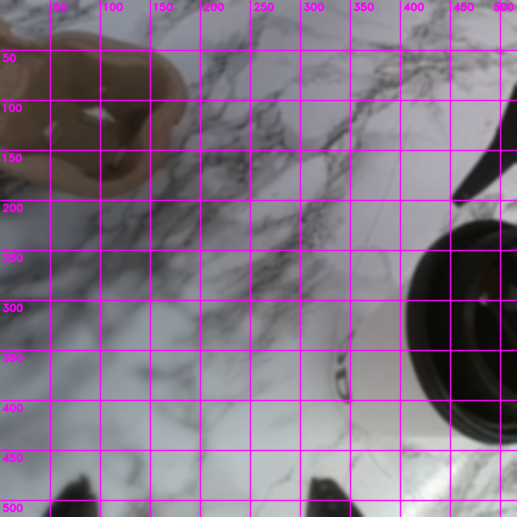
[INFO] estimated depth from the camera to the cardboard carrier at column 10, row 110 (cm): 28.1
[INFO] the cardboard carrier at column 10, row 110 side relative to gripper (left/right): left
